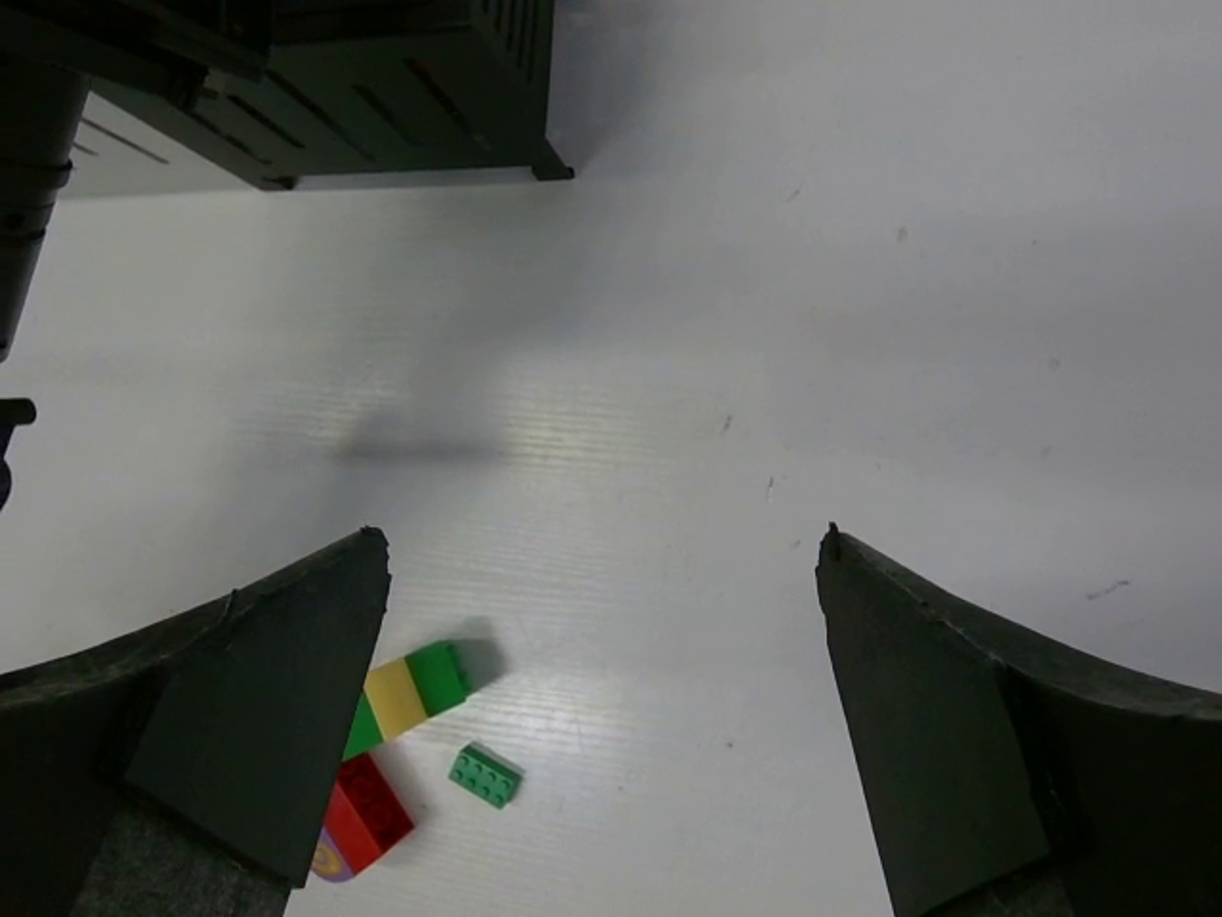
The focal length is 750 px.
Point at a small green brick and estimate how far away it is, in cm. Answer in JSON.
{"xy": [484, 774], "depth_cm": 37.2}
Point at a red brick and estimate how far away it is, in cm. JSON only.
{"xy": [361, 812], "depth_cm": 36.2}
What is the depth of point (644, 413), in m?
0.372
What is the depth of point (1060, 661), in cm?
8.3
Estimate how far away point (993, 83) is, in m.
0.345
